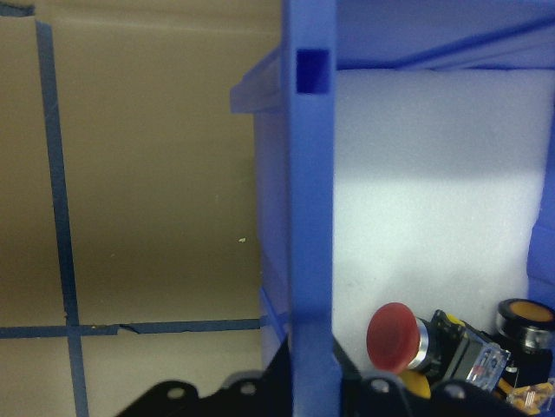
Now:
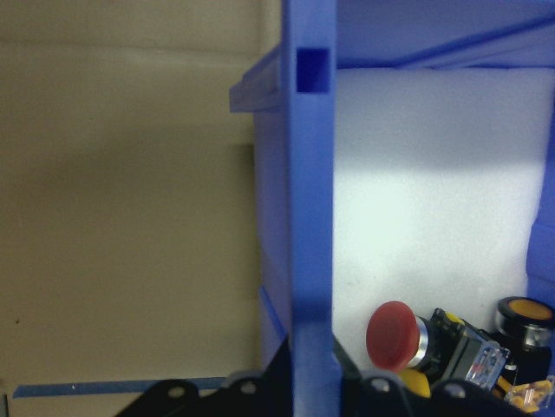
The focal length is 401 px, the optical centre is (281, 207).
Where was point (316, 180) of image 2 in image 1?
moved
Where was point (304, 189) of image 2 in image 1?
moved
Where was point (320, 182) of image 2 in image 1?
moved
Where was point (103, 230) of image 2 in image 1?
out of view
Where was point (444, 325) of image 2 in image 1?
moved
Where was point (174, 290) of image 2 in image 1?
out of view
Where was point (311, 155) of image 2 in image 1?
moved
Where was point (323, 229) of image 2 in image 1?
moved
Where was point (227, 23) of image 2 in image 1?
out of view
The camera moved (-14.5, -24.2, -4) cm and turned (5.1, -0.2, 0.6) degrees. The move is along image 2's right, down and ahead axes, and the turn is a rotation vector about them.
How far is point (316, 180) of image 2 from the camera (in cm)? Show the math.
Match in image 1: it moved, so can't triangulate
Estimated depth ≈ 9.0 cm
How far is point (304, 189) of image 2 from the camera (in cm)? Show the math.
Match in image 1: it moved, so can't triangulate
Estimated depth ≈ 9.0 cm
